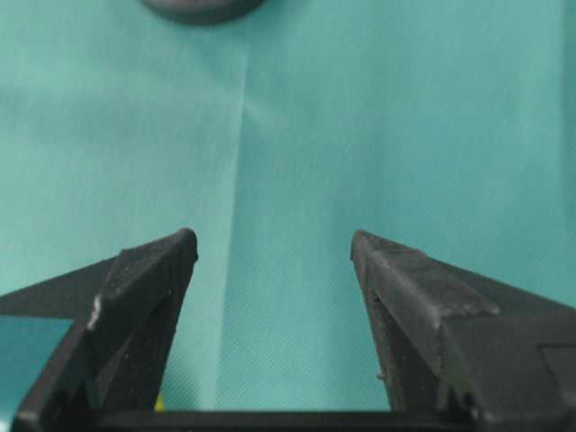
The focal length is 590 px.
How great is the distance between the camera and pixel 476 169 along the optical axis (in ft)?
0.752

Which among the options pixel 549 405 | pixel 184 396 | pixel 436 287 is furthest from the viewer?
pixel 184 396

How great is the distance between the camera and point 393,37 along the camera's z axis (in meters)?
0.237

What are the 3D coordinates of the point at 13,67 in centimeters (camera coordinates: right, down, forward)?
(-11.2, -6.5, 24.1)

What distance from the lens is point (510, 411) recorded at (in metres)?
0.079

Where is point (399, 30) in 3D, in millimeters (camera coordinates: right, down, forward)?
(46, -79, 238)

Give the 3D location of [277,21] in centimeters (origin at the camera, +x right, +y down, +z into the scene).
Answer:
(-0.3, -8.4, 24.0)

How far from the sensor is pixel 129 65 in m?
0.240

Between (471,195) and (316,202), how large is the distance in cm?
6.0

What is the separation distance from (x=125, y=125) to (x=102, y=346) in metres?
0.159

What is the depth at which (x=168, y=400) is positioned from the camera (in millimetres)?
221

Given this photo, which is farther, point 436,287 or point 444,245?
point 444,245

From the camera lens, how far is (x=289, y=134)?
23.4 cm

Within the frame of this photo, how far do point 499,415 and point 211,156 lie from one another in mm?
174

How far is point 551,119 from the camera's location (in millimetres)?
230

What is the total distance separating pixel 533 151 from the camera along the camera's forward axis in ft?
0.751

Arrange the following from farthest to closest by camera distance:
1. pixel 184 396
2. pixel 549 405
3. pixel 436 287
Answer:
pixel 184 396
pixel 436 287
pixel 549 405

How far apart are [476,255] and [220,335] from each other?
10.3 cm

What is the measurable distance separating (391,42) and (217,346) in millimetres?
139

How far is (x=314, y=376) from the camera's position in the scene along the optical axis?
0.724 feet

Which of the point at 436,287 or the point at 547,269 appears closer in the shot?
the point at 436,287
